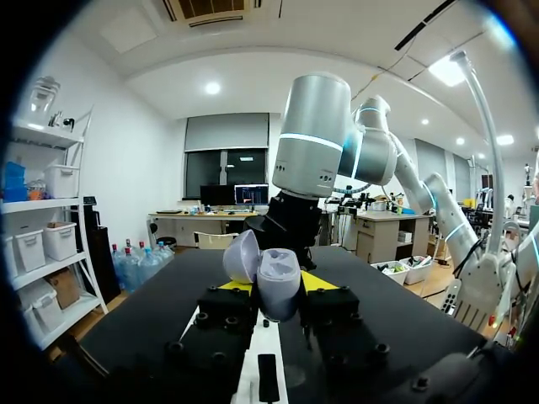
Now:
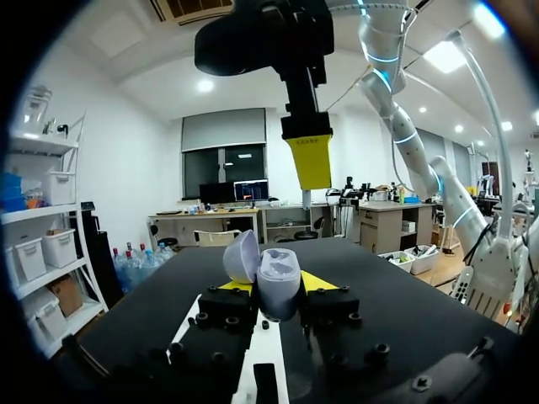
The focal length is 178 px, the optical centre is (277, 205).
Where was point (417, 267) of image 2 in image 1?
[411, 277]
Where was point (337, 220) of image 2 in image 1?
[334, 228]
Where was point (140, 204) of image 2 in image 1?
[141, 202]
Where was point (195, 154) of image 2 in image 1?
[198, 155]
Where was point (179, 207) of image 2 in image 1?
[179, 207]
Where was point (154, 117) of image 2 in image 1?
[159, 116]
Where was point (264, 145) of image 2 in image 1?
[266, 149]
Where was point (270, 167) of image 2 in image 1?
[271, 172]
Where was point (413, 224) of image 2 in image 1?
[409, 234]
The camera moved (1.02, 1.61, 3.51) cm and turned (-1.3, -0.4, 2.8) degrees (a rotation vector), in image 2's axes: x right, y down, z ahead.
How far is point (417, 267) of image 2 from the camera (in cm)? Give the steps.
Match in image 1: (411, 277)
Lens distortion: too large to triangulate
Depth by eye ≈ 123.7 cm
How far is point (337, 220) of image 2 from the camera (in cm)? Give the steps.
Match in image 1: (334, 228)
Lens distortion: small
With the camera's turn undone = (334, 228) rotated by (1.3, 0.4, -2.8) degrees = (336, 221)
Disparity in x = 336 - 337 = -1 px, too small to triangulate
Depth by eye ≈ 253.3 cm
